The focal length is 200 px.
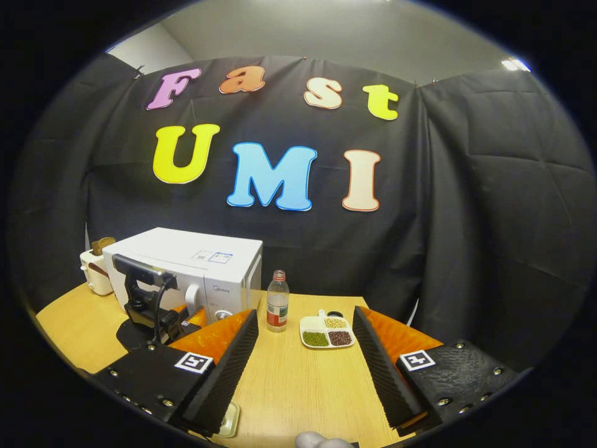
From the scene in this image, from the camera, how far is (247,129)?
2.482ft

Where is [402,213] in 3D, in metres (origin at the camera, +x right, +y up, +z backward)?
(0.457, 0.054, -0.796)

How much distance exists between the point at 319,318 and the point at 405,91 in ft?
4.418

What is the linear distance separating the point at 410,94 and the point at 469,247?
3.171 feet

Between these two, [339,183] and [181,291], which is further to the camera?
[339,183]

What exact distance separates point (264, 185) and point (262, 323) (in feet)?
1.907

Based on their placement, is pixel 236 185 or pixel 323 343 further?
pixel 236 185

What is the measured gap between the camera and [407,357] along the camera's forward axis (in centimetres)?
6.2

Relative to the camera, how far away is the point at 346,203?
799 mm

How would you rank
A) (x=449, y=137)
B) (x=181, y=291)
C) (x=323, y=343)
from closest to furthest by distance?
(x=181, y=291) < (x=323, y=343) < (x=449, y=137)

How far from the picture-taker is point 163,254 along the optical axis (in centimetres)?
40.1

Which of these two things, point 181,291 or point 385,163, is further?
point 385,163

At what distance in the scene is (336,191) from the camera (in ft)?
2.610

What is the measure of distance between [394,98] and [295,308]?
4.045ft

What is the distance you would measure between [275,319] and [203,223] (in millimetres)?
543

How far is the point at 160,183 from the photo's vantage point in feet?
2.433

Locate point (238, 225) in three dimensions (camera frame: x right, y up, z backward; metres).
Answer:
(-0.247, -0.007, -0.793)

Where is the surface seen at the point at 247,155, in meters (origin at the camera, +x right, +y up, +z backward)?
(-0.212, 0.322, -0.769)

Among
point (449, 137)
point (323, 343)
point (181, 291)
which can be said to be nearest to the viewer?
point (181, 291)

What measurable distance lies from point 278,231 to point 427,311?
72.9 cm

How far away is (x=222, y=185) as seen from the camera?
0.775 metres

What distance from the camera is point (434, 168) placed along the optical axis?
0.683 metres

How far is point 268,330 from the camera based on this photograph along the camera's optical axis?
19.62 inches
